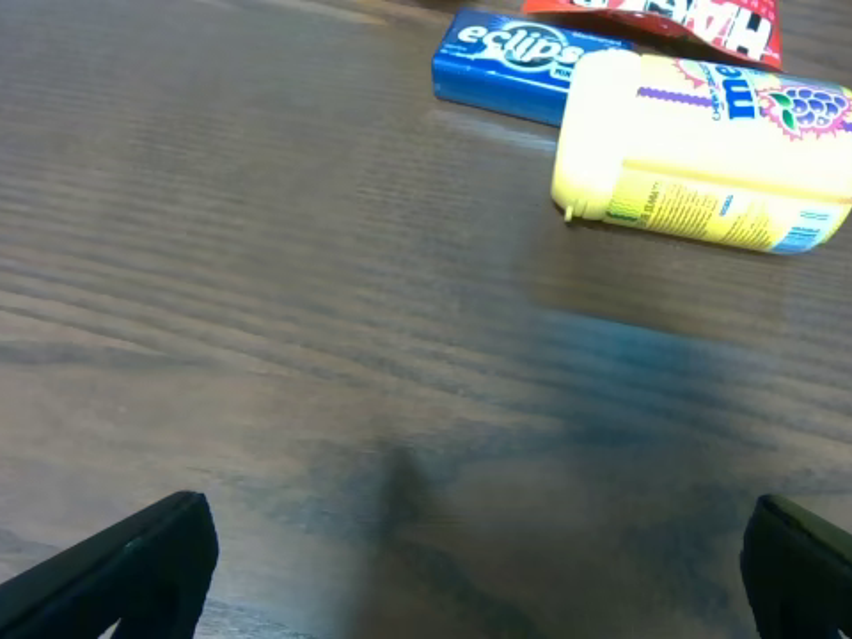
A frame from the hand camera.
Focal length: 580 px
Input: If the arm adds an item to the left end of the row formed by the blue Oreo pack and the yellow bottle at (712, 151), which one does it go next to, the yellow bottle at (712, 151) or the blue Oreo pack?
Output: The blue Oreo pack
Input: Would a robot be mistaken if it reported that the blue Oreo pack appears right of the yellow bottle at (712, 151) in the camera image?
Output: Yes
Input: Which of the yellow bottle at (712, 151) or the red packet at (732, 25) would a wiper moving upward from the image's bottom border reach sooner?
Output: The yellow bottle
